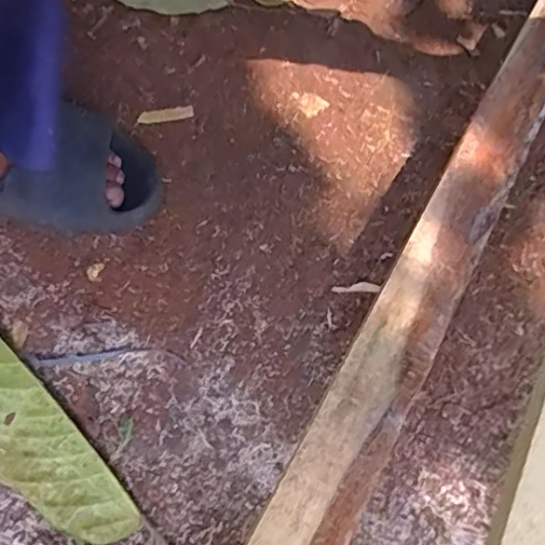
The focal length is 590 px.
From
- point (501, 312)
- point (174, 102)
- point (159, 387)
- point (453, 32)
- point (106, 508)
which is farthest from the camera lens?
point (453, 32)

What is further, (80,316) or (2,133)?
(80,316)

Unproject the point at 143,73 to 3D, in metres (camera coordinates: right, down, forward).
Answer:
(-0.143, -0.220, 0.657)

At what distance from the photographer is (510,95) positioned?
56.7cm

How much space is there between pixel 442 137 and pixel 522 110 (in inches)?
3.80

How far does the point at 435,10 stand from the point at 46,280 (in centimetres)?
54.8

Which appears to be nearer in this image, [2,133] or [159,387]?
[2,133]

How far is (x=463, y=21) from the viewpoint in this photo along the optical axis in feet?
2.347

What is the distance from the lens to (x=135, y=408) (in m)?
0.515

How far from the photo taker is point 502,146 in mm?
539

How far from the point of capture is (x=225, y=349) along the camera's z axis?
53.9 centimetres

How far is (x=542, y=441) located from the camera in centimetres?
33.7

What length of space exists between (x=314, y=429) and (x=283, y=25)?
481 millimetres

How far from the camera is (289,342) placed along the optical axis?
1.791 ft

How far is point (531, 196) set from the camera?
2.074ft

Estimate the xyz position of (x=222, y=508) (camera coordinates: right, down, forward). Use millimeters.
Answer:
(-42, 197, 488)

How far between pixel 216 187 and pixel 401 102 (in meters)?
0.225

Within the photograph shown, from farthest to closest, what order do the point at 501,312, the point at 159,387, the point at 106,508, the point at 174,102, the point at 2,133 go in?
the point at 174,102, the point at 501,312, the point at 159,387, the point at 106,508, the point at 2,133

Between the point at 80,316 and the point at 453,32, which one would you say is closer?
the point at 80,316

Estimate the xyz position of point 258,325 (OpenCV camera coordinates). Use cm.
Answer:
(-1.3, 5.0, 55.0)

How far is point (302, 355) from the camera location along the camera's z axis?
1.778 feet

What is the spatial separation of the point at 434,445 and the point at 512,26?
51.8 cm

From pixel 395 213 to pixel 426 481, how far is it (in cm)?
25.8
